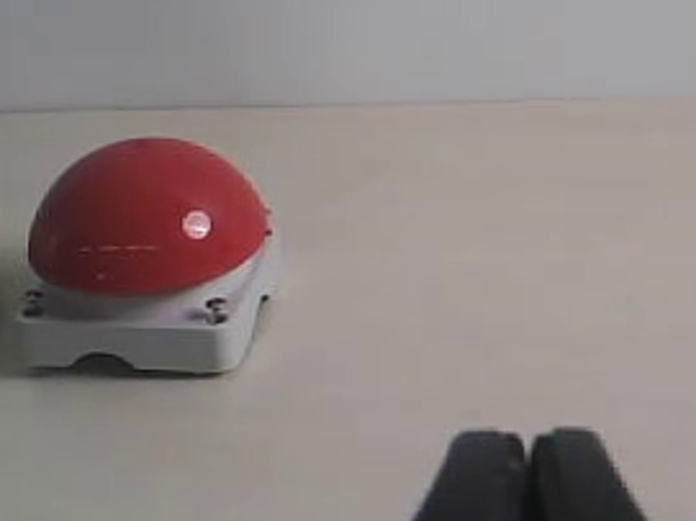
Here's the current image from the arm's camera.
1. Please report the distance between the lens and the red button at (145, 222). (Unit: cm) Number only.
49
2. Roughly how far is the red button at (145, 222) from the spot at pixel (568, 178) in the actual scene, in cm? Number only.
22
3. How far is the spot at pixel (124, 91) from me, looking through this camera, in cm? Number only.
72
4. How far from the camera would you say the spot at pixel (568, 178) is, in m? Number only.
0.60
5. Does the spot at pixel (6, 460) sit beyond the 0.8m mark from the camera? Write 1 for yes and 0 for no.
0
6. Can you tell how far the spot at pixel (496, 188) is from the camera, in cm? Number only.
60
